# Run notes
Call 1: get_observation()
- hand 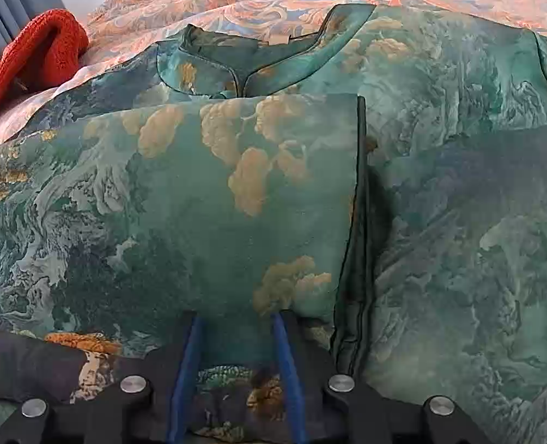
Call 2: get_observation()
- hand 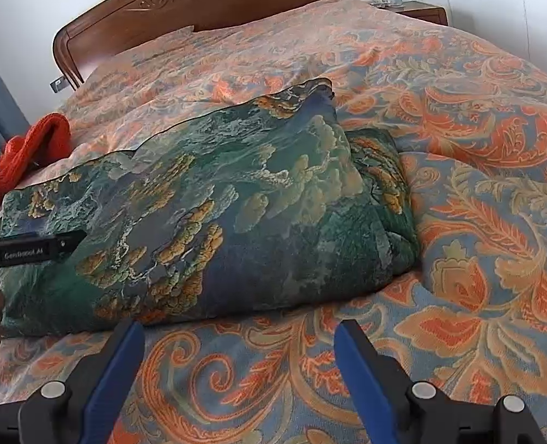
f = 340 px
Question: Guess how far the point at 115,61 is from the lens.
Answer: roughly 1.504 metres

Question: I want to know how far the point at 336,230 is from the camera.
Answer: roughly 0.214 metres

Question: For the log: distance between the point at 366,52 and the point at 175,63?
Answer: roughly 0.995 metres

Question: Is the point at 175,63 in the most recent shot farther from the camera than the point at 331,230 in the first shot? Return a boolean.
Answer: true

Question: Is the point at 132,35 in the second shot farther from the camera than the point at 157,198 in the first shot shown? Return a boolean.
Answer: true

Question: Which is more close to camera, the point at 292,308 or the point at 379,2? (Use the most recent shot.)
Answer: the point at 292,308

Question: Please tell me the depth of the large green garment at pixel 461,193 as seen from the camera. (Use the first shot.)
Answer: roughly 0.126 metres

